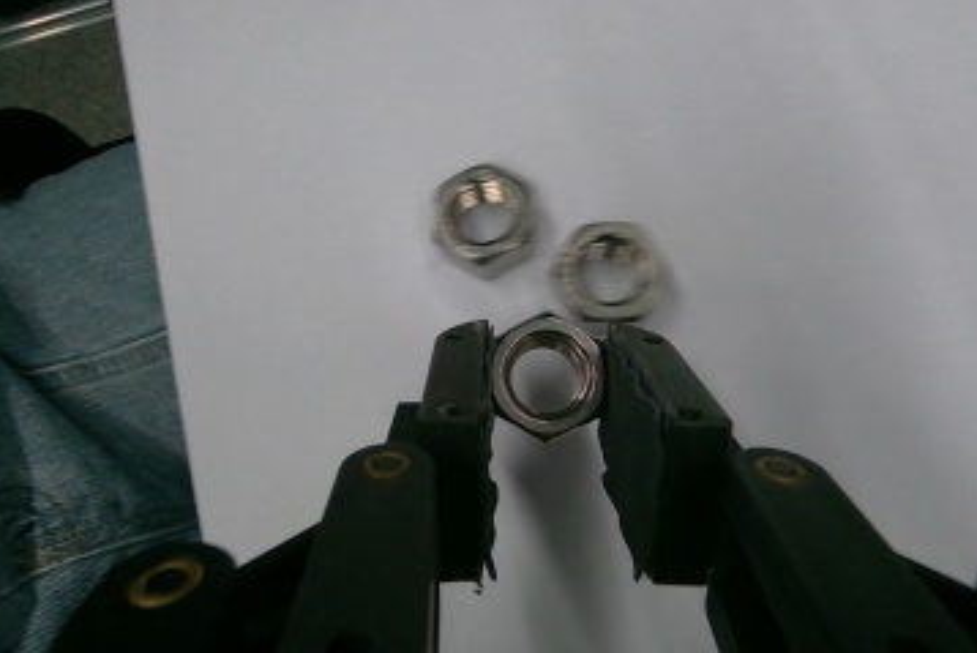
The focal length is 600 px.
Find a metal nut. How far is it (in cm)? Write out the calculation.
Position in the image: (481, 187)
Opposite edges: (435, 219), (533, 219)
Size in pixels = 533 − 435 = 98 px
True size ≈ 2.1 cm
Depth = focal length × true size ÷ size in pixels = 600 × 2.1 ÷ 98 = 12.9 cm
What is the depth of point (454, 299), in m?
0.134
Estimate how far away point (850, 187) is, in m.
0.130
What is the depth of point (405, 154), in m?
0.144
